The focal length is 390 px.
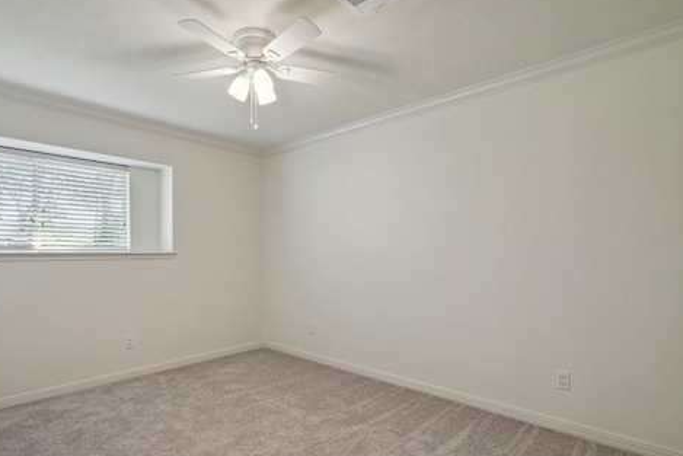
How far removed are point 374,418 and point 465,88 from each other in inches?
100

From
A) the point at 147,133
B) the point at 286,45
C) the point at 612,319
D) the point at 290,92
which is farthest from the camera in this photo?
the point at 147,133

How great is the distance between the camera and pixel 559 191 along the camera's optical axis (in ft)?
9.13

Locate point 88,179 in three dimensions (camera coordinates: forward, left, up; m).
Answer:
(3.59, 2.43, 0.46)

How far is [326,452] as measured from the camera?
2.27 m

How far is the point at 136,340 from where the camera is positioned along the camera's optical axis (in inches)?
140

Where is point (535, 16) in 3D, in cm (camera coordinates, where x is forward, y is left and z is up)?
(229, -101, 111)

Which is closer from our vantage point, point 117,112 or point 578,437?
point 578,437

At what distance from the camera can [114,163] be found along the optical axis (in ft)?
12.3

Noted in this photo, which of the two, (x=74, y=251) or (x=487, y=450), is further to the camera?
(x=74, y=251)

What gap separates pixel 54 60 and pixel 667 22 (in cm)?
361

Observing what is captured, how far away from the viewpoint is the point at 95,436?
234cm

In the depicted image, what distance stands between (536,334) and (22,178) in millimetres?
4231

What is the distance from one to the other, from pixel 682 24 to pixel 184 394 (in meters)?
4.07

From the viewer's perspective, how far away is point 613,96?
2.63 m

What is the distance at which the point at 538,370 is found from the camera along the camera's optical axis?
280cm

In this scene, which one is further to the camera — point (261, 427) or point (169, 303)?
point (169, 303)

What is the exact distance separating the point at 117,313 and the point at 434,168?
314cm

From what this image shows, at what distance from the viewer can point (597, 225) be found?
2.64 m

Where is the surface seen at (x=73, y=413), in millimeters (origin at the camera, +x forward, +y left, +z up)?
(2665, 1997, -1375)

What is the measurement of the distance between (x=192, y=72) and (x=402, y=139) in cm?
185

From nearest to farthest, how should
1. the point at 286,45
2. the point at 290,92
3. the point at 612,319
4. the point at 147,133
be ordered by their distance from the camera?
the point at 286,45 < the point at 612,319 < the point at 290,92 < the point at 147,133

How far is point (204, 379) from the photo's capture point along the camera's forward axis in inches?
138
